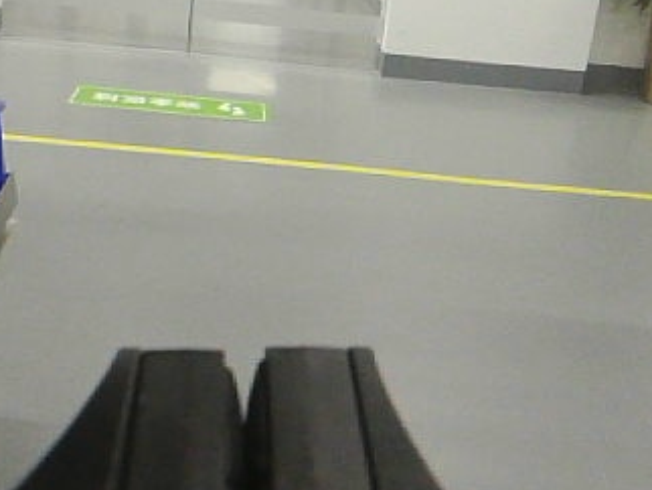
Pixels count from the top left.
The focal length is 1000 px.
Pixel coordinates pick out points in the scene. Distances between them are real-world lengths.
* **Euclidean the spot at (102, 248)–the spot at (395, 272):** 0.7 m
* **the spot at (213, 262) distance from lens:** 2.5 m
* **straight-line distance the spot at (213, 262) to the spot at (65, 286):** 0.4 m
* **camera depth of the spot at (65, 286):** 2.3 m
